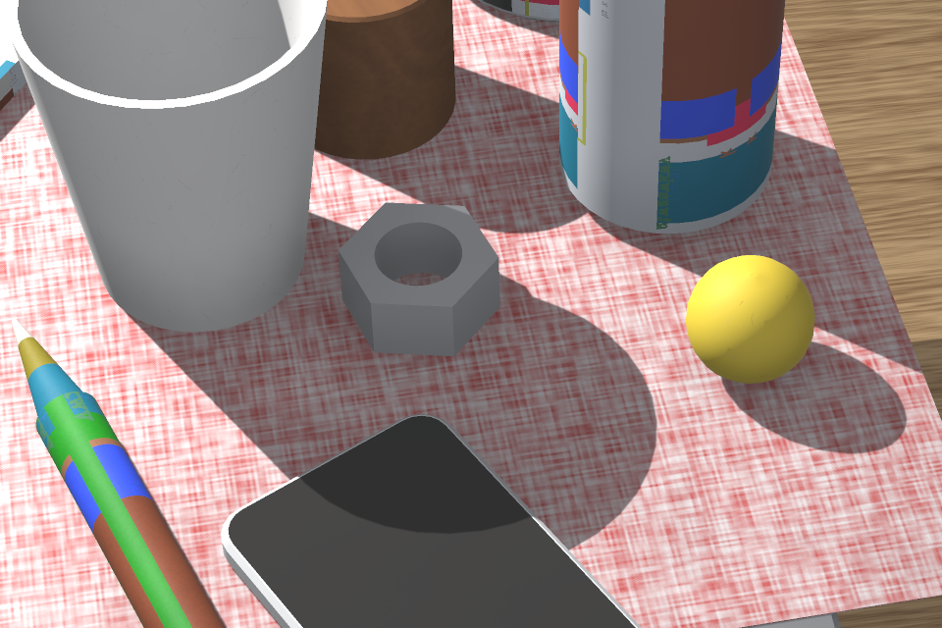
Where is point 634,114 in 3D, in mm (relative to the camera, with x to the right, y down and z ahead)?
(44, -54, 749)

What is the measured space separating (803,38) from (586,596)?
1.269 metres

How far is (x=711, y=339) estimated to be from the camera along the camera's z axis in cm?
73.0

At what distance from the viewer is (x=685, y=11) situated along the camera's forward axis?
2.360 ft

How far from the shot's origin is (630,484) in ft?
2.386

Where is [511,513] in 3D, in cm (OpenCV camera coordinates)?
(1.1, 5.2, 71.1)

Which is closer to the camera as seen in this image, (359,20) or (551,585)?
(551,585)

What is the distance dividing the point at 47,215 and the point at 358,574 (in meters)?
0.168

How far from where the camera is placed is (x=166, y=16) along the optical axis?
2.509 ft

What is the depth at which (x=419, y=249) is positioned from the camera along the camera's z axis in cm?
77.4

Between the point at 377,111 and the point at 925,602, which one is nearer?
the point at 377,111

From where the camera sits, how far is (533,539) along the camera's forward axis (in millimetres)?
705

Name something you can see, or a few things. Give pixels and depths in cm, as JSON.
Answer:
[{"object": "cup", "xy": [182, 168], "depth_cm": 70.8}]

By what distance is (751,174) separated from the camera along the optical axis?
2.551ft

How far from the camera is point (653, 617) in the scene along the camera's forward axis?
69.8 centimetres

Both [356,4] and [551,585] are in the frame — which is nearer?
[551,585]

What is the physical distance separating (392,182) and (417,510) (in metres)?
0.130

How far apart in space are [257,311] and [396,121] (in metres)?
0.075
